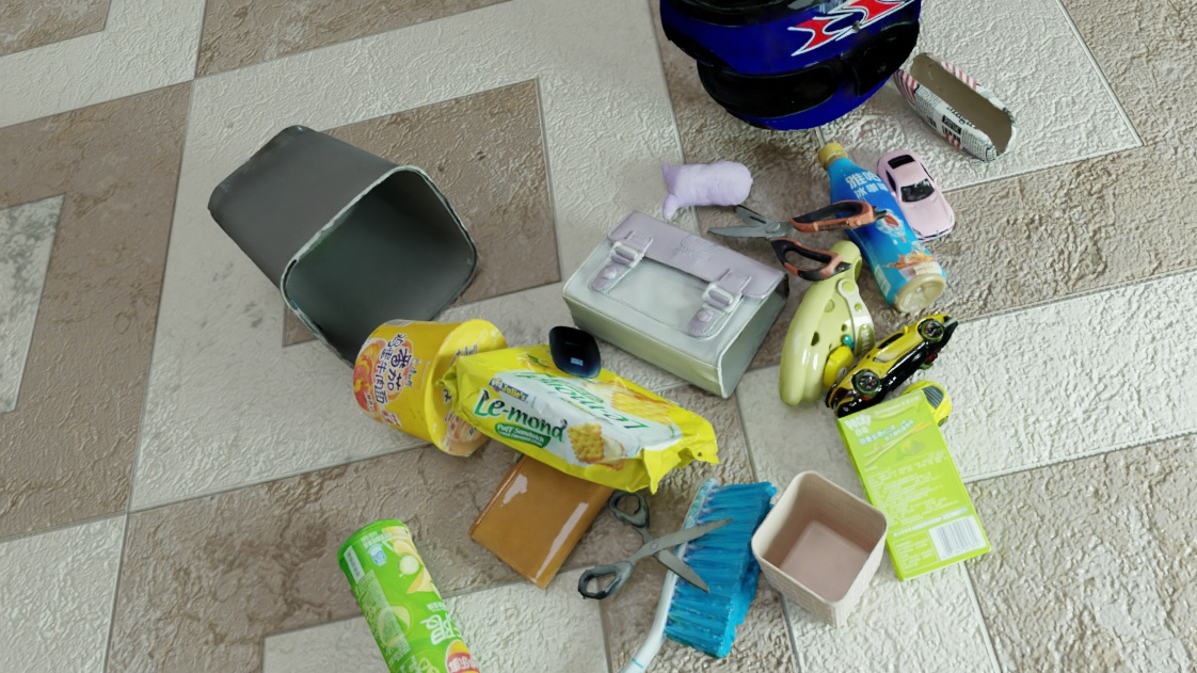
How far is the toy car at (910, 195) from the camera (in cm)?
108.2
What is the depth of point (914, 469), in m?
0.882
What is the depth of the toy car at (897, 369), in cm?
95.7
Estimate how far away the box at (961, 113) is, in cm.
111.6
